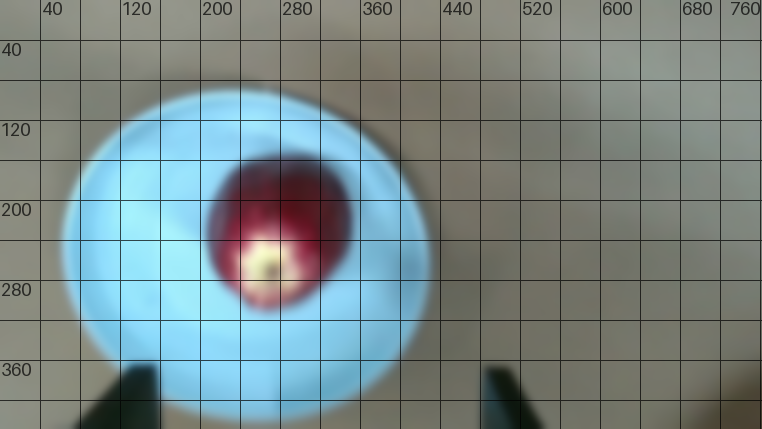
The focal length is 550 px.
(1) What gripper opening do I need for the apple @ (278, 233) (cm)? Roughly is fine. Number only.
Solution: 8
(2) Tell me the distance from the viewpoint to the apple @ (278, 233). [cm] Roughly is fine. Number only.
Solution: 23
